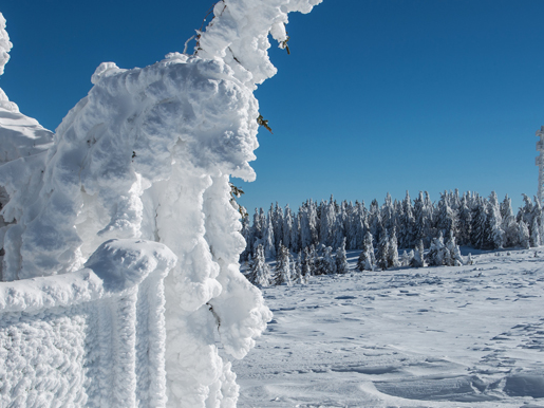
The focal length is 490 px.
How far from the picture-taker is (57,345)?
2.85 metres

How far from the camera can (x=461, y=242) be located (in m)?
56.3

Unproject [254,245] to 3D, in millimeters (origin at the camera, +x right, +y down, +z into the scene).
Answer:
(-2086, 5973, 70526)

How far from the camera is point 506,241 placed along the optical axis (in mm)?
49757

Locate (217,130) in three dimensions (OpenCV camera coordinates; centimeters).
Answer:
(-31, -44, 320)

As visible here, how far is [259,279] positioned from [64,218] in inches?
1323

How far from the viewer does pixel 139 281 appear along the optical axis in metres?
3.11

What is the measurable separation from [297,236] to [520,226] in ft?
113

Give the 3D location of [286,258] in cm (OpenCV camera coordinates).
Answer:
(123, 395, 3566)

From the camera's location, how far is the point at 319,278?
35.4 metres

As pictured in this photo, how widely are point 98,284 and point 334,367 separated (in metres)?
4.77

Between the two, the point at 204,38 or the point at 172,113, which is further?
the point at 204,38

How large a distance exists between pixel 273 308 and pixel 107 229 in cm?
1275

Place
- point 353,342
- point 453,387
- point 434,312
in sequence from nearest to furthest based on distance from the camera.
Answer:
point 453,387
point 353,342
point 434,312

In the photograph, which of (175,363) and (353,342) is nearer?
(175,363)

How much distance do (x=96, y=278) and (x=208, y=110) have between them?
1152mm

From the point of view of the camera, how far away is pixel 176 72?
3174 mm

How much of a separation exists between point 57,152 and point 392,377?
15.1 feet

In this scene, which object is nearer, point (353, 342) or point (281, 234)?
point (353, 342)

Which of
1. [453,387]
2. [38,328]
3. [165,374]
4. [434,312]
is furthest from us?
[434,312]

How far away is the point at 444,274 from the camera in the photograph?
87.7 ft

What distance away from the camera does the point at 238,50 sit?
402cm

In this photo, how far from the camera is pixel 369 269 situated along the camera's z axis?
4194 cm
